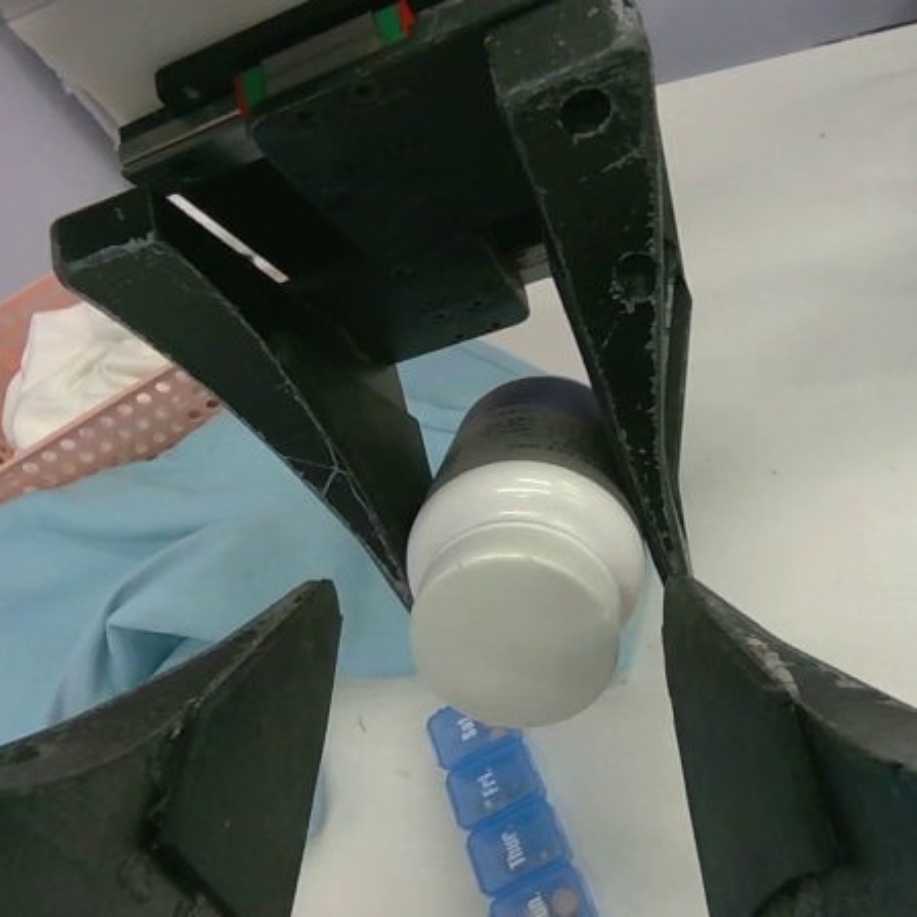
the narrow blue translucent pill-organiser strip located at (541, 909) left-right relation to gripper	Right.
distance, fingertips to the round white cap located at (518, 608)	11 mm.
